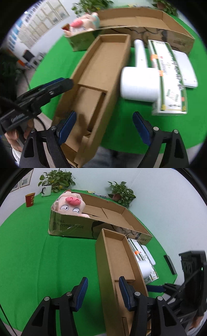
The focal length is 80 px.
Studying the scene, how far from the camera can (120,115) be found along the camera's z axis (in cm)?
14.0

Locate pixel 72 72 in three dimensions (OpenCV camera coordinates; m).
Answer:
(-0.098, -0.052, 0.230)

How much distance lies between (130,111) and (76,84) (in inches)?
4.44

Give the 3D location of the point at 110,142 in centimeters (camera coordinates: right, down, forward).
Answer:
(1.3, 9.8, 12.3)

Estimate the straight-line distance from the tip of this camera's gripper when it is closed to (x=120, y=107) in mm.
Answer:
34

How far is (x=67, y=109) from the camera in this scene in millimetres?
135

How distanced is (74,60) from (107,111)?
22.6 centimetres

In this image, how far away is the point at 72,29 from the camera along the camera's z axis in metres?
0.197

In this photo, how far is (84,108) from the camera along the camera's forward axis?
0.420ft

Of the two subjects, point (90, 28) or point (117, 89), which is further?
point (90, 28)

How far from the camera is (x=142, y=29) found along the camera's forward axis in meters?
0.127

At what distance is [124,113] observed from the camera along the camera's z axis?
0.139 meters

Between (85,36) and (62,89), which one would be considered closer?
(62,89)

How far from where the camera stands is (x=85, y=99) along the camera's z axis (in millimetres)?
136

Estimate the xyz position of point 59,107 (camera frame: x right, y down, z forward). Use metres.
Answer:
(-0.076, 0.031, 0.120)

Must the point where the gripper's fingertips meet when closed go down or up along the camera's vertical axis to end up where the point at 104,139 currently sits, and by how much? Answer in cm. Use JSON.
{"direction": "down", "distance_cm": 5.9}

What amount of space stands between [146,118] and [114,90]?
0.081 metres

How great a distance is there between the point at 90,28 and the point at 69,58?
5.51 inches

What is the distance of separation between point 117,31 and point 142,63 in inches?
4.20

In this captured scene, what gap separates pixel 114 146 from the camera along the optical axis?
0.118 m

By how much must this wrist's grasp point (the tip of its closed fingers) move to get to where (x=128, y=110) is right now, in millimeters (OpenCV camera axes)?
(45, 2, 9)

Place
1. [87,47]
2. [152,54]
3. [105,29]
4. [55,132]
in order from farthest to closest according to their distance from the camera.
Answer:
1. [87,47]
2. [105,29]
3. [152,54]
4. [55,132]

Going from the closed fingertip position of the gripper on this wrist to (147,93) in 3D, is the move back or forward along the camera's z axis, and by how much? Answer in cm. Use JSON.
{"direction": "back", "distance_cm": 3.3}

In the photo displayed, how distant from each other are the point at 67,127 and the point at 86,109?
0.169ft

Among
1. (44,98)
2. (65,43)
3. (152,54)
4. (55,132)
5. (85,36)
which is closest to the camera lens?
(55,132)

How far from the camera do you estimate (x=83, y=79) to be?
5.82 inches

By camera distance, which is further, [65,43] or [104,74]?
[65,43]
